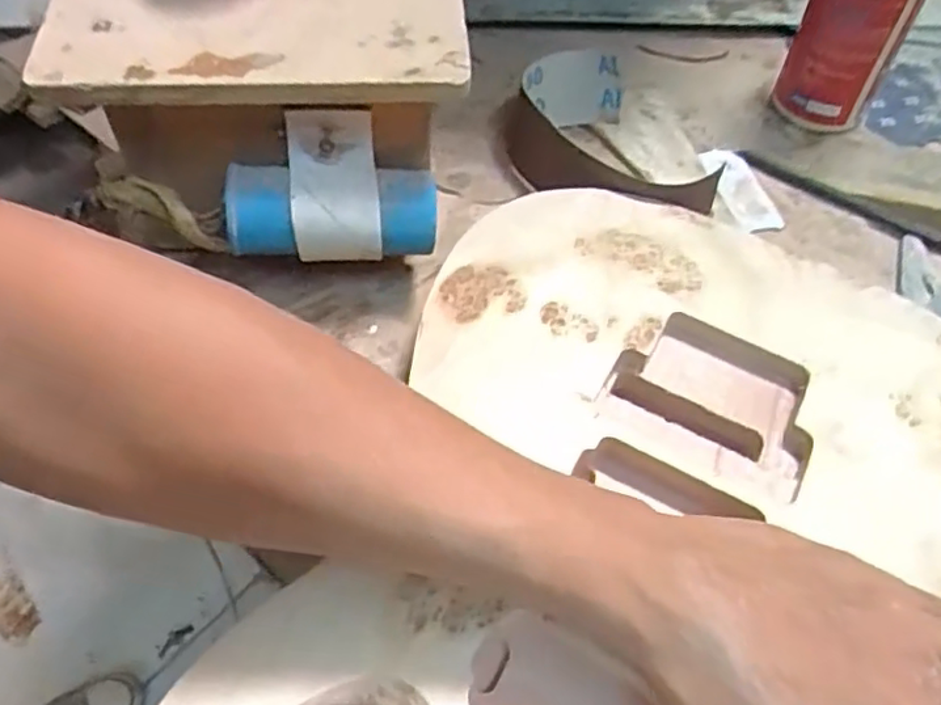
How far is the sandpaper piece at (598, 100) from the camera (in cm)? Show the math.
Opposite edges: (505, 139), (723, 170)
Physical size ≈ 13.9 cm
Size in pixels = sqrt((723 - 505)^2 + (170 - 139)^2) = 220 px
Focal length ≈ 750 px
Distance from the camera = focal length * physical size / size in pixels = 750 * 13.9 / 220 = 47.4 cm
